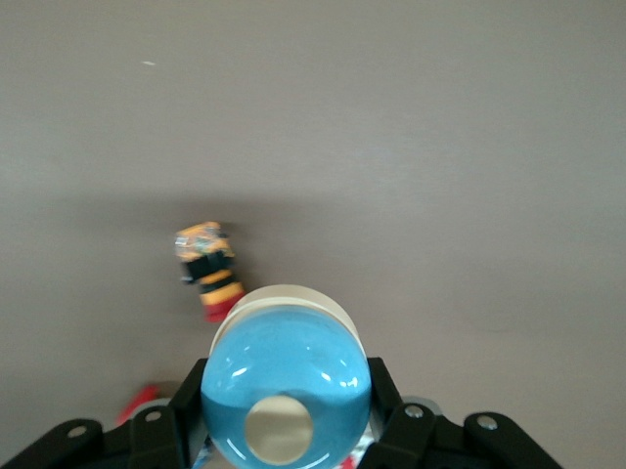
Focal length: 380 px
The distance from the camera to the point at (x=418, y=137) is 0.313 metres.
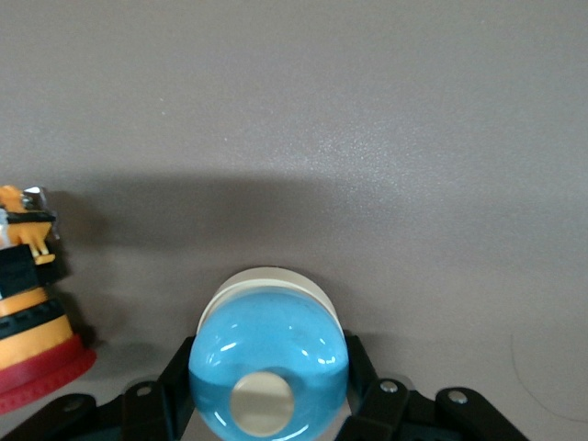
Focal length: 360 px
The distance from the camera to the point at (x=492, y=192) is 0.152 metres.
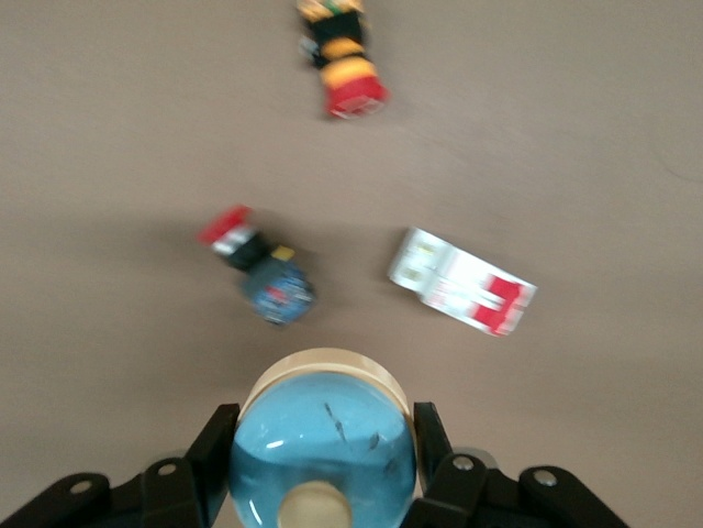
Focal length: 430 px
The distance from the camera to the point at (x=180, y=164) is 0.282 metres.
